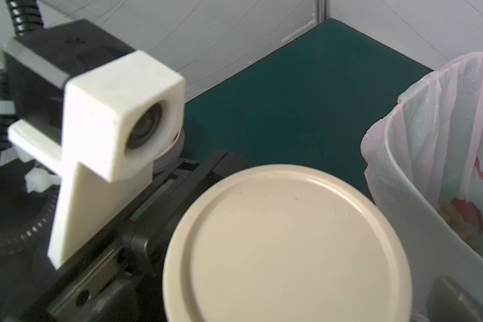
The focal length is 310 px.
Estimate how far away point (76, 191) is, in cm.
10.6
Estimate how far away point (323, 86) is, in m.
0.69
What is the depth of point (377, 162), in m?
0.23
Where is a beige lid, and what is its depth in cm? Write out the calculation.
Position in the image: (287, 279)
Endpoints: (163, 284), (410, 284)
Size in pixels = 410 − 163 = 247 px
Real size ≈ 7.4 cm
Distance from the camera = focal length × real size ÷ size in pixels = 310 × 7.4 ÷ 247 = 9.3 cm
